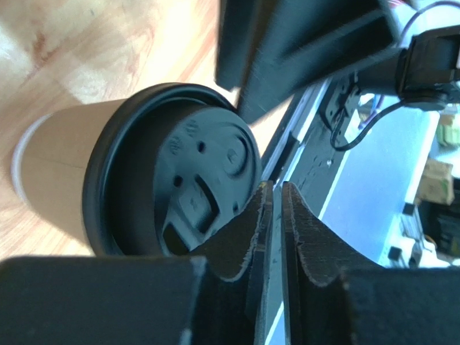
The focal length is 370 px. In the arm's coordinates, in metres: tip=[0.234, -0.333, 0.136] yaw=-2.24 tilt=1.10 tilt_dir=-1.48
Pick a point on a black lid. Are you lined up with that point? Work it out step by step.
Black lid: at (181, 175)
Going straight down, the gripper lands at: (229, 179)
Offset right in the picture ≈ -0.027 m
Offset up in the picture ≈ 0.009 m
Picture right, in the arm's axes = (cos(yaw), sin(yaw)) = (cos(-2.24), sin(-2.24)) = (-0.620, -0.784)
Picture up, in the arm's axes = (-sin(yaw), cos(yaw)) = (0.784, -0.620)
Move = offset right × picture right + offset up × picture up = -0.027 × (-0.620, -0.784) + 0.009 × (0.784, -0.620) = (0.024, 0.016) m
Target = tip + move = (0.234, -0.333) + (0.024, 0.016) = (0.258, -0.317) m
Distance to move = √(0.024² + 0.016²) = 0.029 m
Lined up (within 0.02 m)? 0.029 ≥ 0.02, so no
